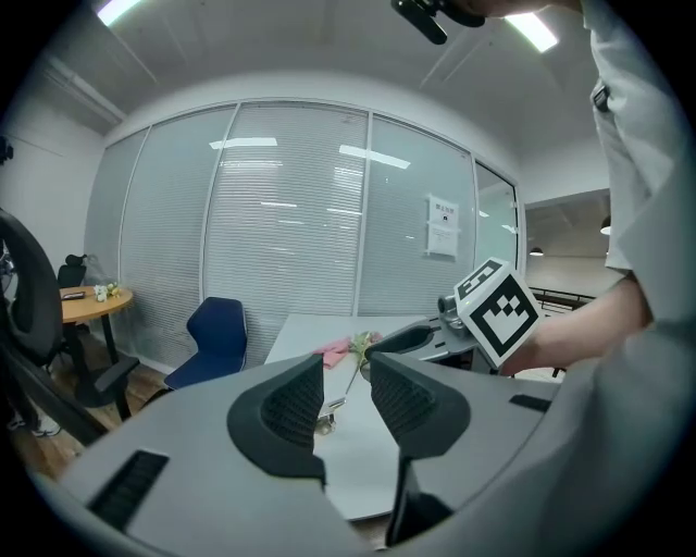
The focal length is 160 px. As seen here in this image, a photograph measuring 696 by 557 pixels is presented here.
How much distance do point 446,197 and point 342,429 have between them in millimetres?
1584

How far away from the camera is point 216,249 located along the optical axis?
2.994 feet

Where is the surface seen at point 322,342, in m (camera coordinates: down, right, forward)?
(0.289, -0.111, 0.689)

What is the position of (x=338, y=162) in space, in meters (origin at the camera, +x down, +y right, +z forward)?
(-0.792, -0.062, 1.007)

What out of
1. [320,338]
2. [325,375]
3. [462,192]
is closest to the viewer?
[325,375]

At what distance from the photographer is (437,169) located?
3.772ft

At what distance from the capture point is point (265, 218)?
37.63 inches

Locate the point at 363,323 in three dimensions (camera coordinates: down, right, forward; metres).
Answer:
(0.283, 0.096, 0.958)

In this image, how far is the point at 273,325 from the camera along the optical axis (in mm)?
1016

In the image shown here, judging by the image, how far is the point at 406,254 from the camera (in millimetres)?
1142

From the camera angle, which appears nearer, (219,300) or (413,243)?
(219,300)

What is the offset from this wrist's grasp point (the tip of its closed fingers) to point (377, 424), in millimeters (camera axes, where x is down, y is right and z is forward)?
(288, 61, 188)

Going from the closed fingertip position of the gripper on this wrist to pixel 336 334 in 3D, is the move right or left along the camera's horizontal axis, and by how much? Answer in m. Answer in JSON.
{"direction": "left", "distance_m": 0.062}

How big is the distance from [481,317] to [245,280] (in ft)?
3.777

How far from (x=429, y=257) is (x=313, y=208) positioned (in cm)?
91.0

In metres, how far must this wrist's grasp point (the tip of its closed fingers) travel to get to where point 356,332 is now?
0.751

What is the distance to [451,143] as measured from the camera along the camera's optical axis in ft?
3.766

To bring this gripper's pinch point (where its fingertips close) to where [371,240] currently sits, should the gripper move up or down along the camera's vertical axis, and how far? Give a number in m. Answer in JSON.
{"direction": "up", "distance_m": 0.295}

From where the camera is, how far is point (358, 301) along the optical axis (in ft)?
3.581

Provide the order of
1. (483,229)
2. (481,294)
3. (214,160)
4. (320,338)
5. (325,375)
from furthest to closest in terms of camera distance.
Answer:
(483,229) > (214,160) > (320,338) > (325,375) > (481,294)

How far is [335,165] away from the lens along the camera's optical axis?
3.297 ft

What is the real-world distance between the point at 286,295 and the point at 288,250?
0.941 ft

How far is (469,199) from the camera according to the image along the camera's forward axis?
123.2cm

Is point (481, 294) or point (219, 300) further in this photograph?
point (219, 300)

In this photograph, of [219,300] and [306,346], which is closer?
[306,346]

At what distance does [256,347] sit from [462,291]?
123.8 cm

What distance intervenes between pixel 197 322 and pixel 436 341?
127.4 centimetres
